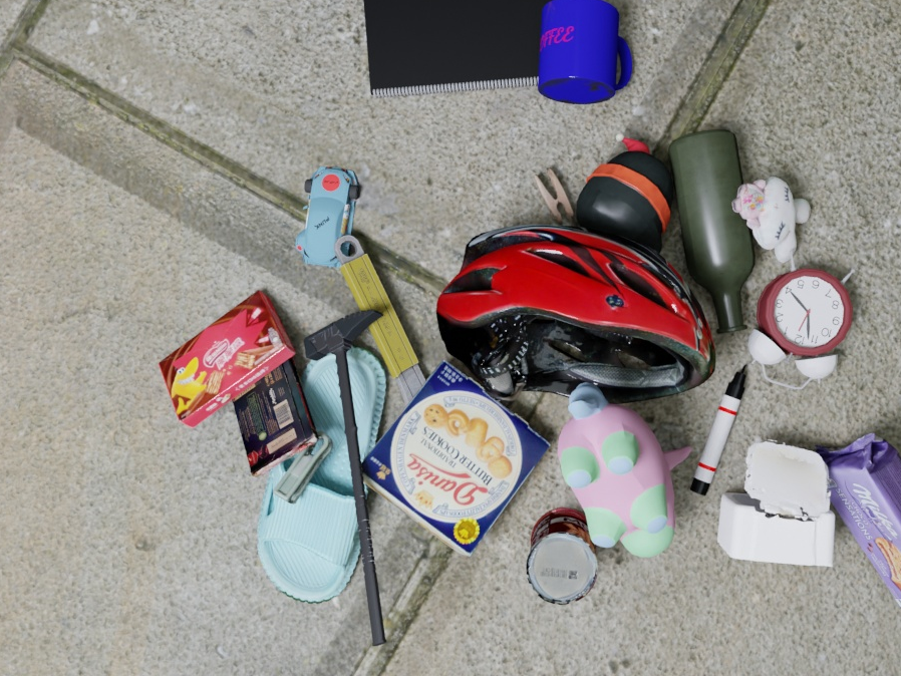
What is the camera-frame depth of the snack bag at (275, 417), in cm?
93.9
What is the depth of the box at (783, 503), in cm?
94.3
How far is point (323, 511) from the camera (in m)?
0.921
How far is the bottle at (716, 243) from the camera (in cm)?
96.0
